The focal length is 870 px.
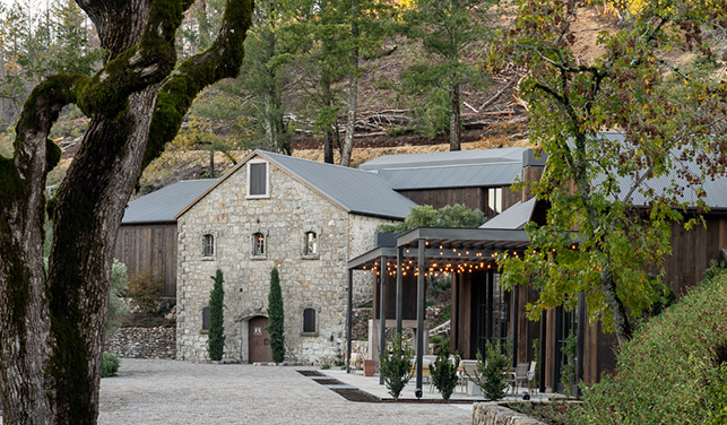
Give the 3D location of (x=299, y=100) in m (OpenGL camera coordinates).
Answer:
(-3.19, 5.56, -42.97)

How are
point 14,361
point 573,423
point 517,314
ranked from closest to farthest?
point 14,361, point 573,423, point 517,314

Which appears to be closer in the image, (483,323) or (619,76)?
(619,76)

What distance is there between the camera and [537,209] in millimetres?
16271

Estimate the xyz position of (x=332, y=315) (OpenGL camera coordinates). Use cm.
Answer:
(-97, -327, -2743)

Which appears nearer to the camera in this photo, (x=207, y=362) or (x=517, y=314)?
(x=517, y=314)

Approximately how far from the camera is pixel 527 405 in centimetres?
1122

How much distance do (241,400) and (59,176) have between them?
30.7 m

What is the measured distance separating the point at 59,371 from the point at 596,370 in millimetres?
10039

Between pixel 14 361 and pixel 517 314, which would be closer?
pixel 14 361

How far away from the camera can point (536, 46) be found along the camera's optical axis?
9.77 meters

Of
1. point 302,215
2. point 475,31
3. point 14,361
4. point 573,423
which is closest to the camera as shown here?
point 14,361

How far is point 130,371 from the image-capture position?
24.0 meters

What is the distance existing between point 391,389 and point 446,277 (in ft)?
53.3

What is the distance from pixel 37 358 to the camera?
6314 millimetres

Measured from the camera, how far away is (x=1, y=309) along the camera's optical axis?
624cm

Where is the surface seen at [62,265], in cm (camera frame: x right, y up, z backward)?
(-234, -41, -668)

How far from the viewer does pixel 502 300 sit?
19.8 meters

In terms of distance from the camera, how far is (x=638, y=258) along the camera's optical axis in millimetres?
9846

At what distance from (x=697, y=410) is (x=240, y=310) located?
2401 centimetres

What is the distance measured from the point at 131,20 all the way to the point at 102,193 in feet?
4.89

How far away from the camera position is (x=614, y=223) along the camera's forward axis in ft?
32.8

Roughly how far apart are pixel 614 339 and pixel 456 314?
8.41 meters
